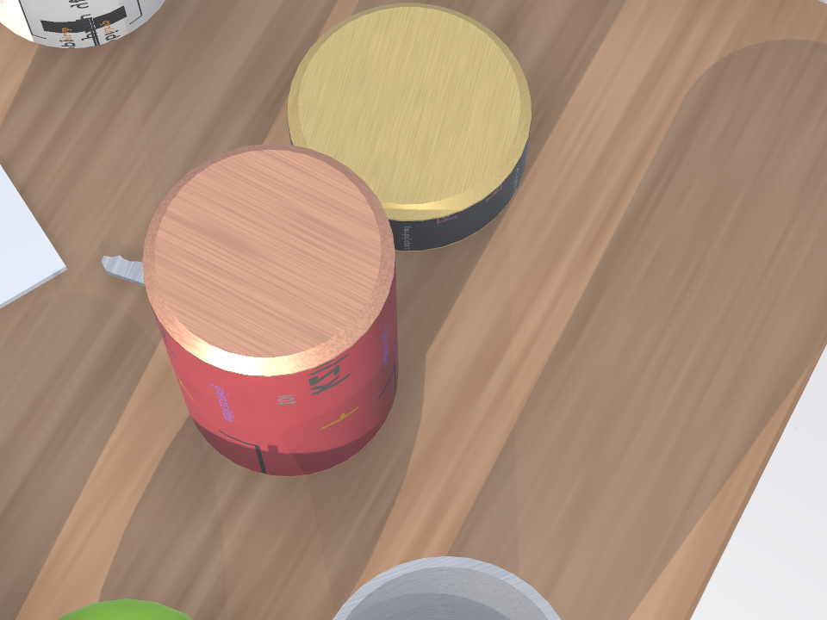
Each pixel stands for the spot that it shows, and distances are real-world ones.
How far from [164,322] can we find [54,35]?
183 millimetres

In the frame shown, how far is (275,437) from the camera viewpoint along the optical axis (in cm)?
58.3

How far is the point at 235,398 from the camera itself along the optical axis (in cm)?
55.3

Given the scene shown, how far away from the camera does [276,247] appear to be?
21.26 inches

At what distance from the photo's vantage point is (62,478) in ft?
2.063

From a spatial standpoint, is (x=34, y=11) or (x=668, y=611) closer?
(x=668, y=611)

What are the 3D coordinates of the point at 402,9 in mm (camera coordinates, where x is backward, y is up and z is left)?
(-655, 106, 4)

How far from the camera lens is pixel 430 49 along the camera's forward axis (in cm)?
64.9

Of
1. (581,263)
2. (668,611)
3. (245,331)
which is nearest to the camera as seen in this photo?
(245,331)

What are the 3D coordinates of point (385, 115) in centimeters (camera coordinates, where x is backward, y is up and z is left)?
(-64.0, 6.7, 1.0)

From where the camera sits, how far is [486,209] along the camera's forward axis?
2.114 feet

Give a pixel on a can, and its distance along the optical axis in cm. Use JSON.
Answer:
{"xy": [277, 306], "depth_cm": 53.3}

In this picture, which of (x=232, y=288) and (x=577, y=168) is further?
(x=577, y=168)

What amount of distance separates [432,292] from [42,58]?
0.564 ft

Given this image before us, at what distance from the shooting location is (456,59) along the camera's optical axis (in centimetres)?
64.8

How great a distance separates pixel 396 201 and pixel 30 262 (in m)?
0.134

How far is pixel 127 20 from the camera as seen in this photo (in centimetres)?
67.7

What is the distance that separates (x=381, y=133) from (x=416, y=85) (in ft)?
0.073
